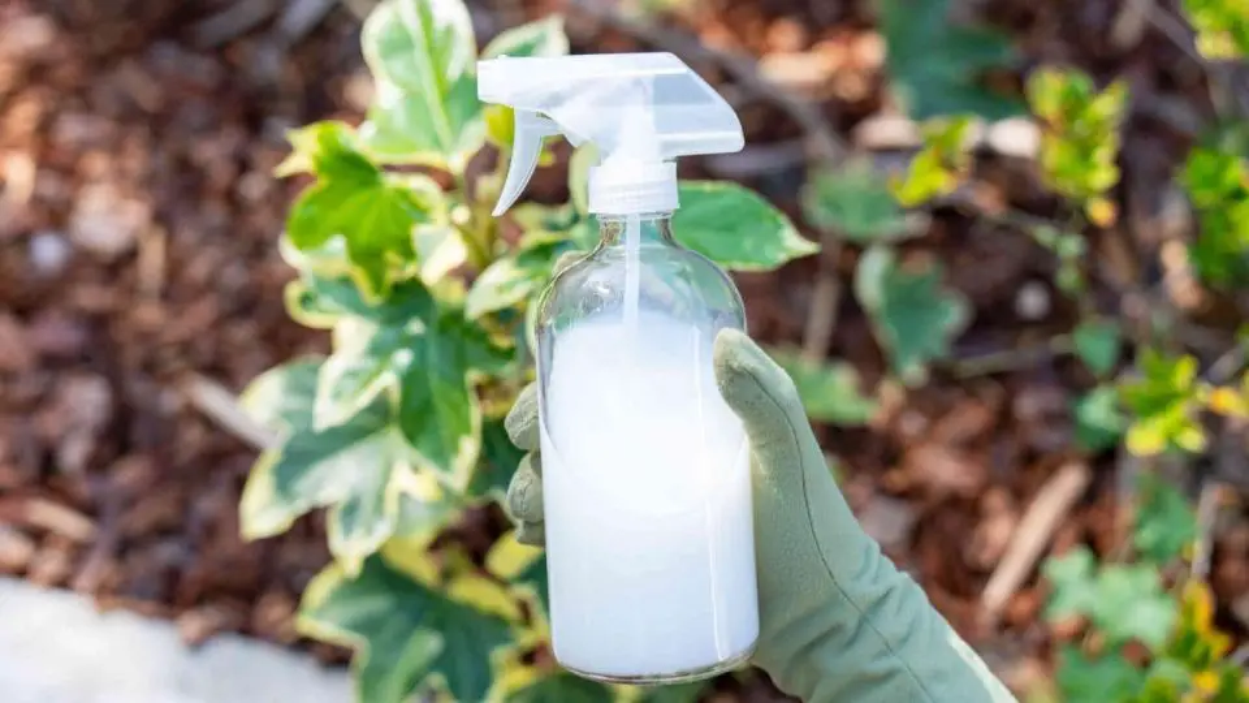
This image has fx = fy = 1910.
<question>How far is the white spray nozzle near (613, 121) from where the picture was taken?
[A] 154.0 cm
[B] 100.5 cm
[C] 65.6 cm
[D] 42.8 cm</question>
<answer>C</answer>
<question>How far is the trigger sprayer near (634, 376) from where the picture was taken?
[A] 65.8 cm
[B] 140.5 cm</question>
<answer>A</answer>
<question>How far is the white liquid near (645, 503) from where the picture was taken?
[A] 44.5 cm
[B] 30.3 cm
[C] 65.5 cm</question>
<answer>C</answer>
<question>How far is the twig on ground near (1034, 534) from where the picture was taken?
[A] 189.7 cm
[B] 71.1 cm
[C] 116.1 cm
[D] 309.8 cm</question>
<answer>C</answer>
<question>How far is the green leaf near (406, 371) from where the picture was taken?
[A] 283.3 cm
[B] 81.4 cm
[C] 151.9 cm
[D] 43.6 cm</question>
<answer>B</answer>
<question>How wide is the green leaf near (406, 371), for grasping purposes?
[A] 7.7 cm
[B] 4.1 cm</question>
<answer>A</answer>
